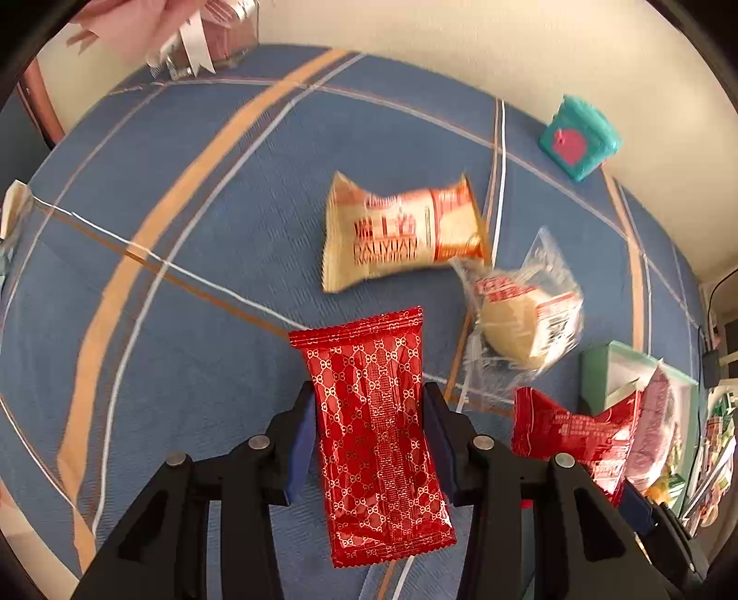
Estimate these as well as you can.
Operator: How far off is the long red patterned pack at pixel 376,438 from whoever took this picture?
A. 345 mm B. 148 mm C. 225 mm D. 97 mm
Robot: D
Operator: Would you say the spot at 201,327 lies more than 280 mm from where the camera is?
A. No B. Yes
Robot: A
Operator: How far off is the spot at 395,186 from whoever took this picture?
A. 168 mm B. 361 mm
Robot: A
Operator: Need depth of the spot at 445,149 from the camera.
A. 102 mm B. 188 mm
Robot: B
